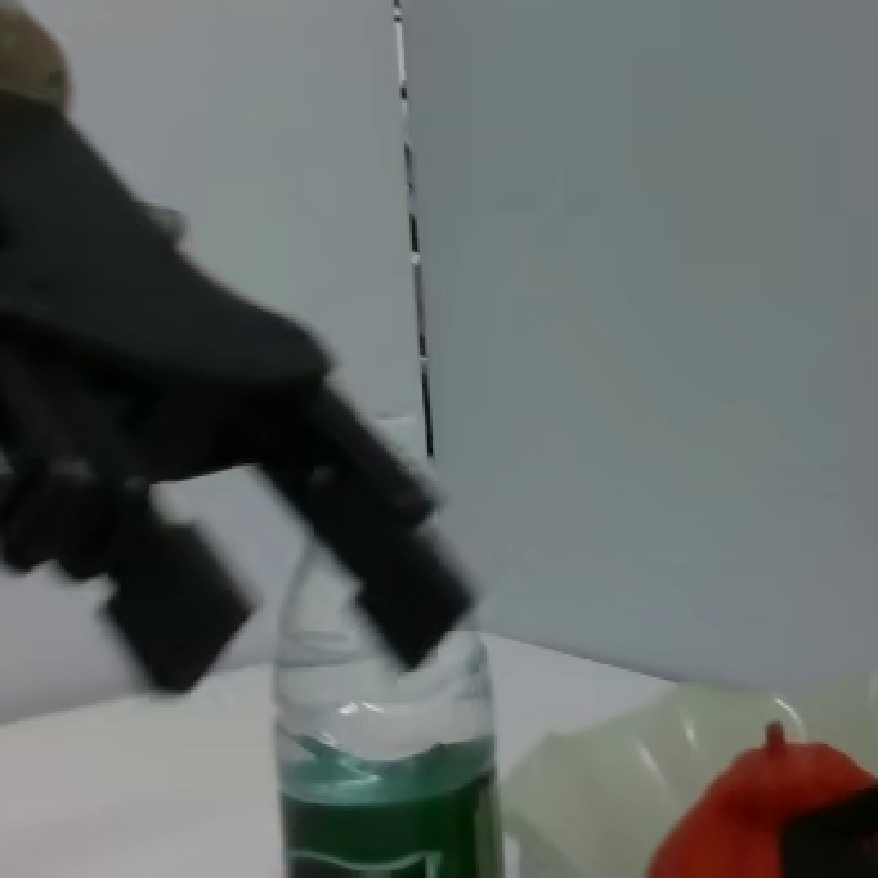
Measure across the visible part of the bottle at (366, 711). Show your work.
Actual size: about 5.7 cm
Edge pixels: (276, 711), (493, 711)
Apparent size = 493 - 276 = 217 px
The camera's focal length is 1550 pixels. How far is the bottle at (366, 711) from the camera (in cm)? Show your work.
Distance from the camera = focal length * actual size / apparent size = 1550 * 5.7 / 217 = 40.7 cm
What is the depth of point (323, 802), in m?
0.402
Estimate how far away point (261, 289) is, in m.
0.924
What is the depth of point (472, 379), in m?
0.934
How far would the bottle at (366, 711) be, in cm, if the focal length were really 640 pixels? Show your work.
Distance from the camera = focal length * actual size / apparent size = 640 * 5.7 / 217 = 16.8 cm
